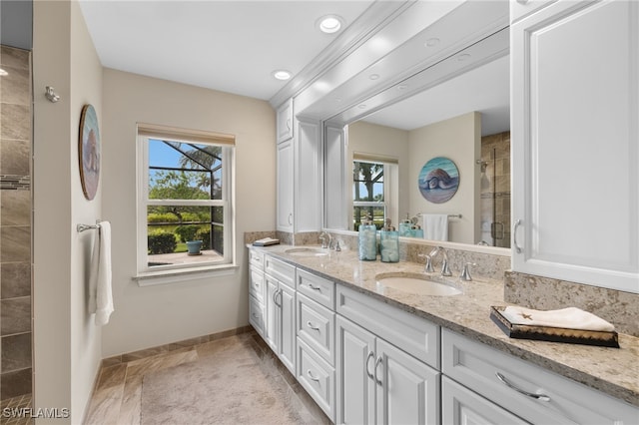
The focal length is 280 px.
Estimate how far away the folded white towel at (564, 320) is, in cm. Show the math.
Edge pixels: (500, 313), (608, 322)
Actual size ≈ 29.6 cm
Apparent size = √((608 - 500)² + (322 - 313)²) = 108 px
Distance from the camera = focal length · actual size / apparent size = 280 · 29.6 / 108 = 76.7 cm
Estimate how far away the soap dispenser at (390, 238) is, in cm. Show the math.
Edge pixels: (389, 218), (389, 262)
Actual size ≈ 28.5 cm
Apparent size = 262 - 218 = 44 px
Distance from the camera = focal length · actual size / apparent size = 280 · 28.5 / 44 = 181.4 cm
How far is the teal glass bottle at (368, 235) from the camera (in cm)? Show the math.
Edge pixels: (368, 214), (367, 261)
Actual size ≈ 31.5 cm
Apparent size = √((368 - 367)² + (261 - 214)²) = 47 px
Distance from the camera = focal length · actual size / apparent size = 280 · 31.5 / 47 = 187.7 cm
